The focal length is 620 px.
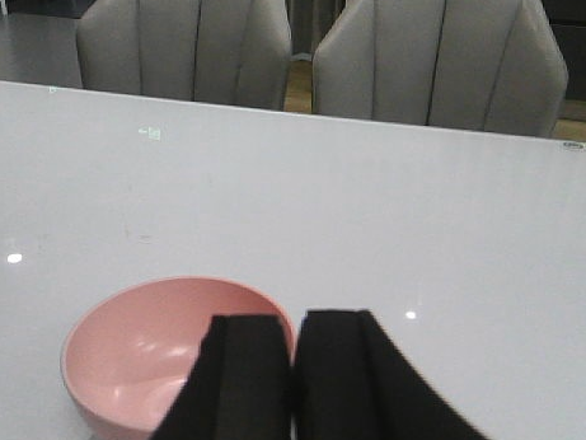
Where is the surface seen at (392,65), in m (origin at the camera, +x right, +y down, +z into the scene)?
(0.204, -0.318, 1.270)

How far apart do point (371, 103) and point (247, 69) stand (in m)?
0.276

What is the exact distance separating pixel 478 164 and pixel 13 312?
53.9 cm

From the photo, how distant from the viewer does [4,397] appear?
40.8 cm

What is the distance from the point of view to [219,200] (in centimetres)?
66.2

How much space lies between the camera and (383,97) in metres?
1.287

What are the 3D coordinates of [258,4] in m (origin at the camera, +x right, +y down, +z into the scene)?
(-0.072, -0.453, 1.291)

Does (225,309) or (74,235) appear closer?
(225,309)

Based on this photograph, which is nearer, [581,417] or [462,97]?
[581,417]

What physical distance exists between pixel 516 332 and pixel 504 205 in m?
0.218

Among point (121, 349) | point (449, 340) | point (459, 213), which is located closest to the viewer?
point (121, 349)

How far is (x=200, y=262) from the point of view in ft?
1.816

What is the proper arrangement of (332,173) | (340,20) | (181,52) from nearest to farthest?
(332,173), (340,20), (181,52)

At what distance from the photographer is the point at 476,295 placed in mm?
521

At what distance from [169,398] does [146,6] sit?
1.139 meters

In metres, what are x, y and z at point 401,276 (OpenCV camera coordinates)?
(0.093, 0.049, 0.542)

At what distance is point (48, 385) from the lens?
0.417 m

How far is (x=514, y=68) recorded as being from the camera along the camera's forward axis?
1.194m

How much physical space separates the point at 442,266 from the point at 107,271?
293mm

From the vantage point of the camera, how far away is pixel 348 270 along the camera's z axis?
1.804 ft

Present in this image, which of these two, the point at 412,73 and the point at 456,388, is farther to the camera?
the point at 412,73

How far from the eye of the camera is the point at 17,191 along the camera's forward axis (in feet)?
2.194

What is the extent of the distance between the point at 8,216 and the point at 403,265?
0.387 m
